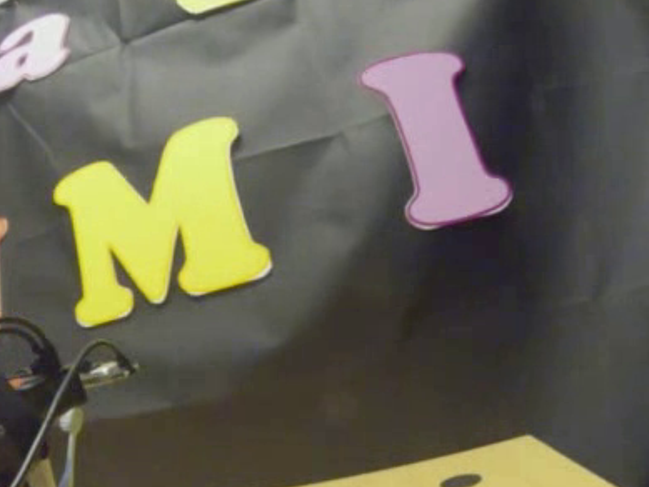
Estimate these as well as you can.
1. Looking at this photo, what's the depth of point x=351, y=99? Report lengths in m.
Maybe 0.845 m.
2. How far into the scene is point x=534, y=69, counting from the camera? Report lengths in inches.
Approximately 31.4 in.
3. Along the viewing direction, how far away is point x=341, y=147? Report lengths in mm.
816 mm, roughly.
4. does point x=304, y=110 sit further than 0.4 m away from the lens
yep
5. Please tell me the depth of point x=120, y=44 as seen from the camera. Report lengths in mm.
About 1035 mm.
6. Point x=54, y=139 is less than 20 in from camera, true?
nope
